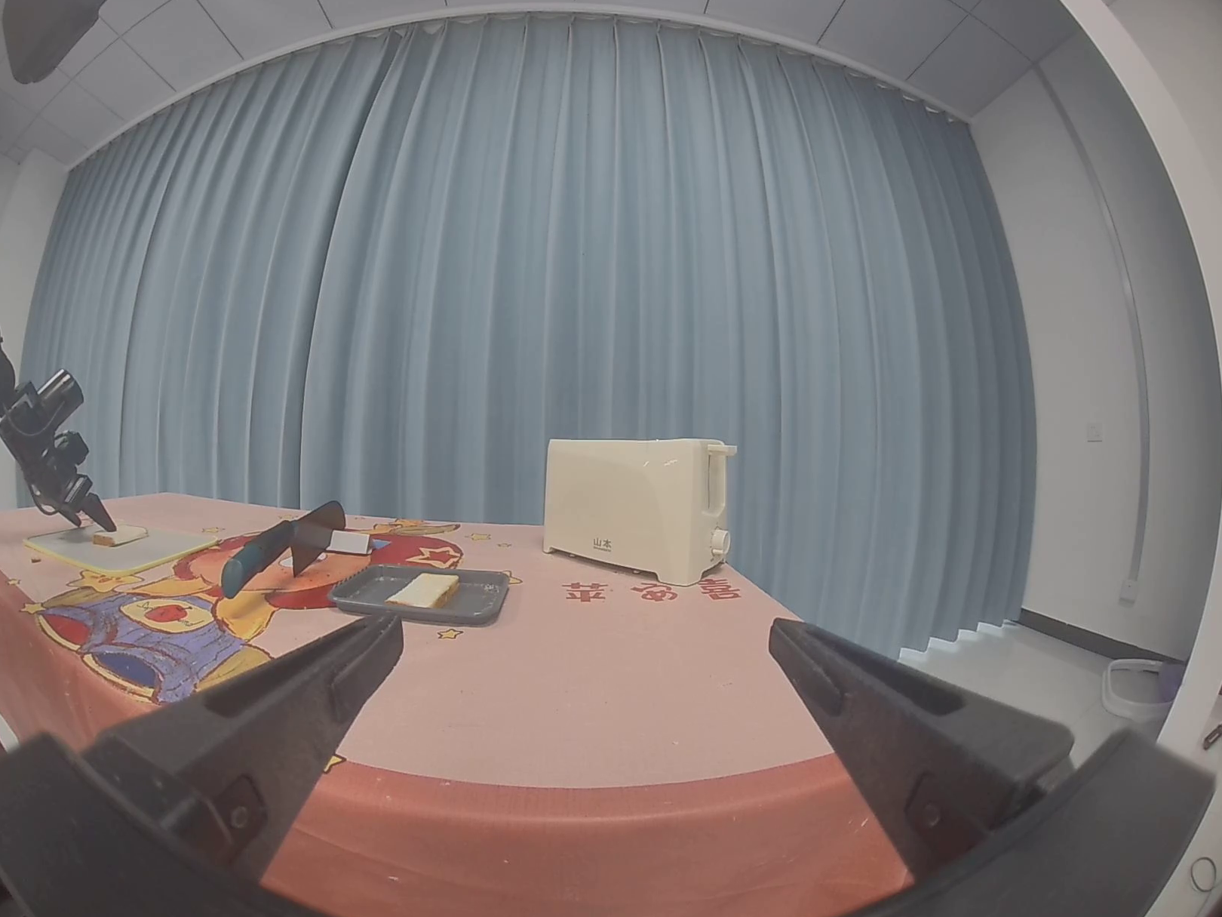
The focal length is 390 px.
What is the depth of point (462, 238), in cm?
123.2
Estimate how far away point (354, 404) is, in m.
1.189
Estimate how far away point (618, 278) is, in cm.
123.9
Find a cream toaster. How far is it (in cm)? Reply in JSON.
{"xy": [631, 504], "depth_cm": 44.8}
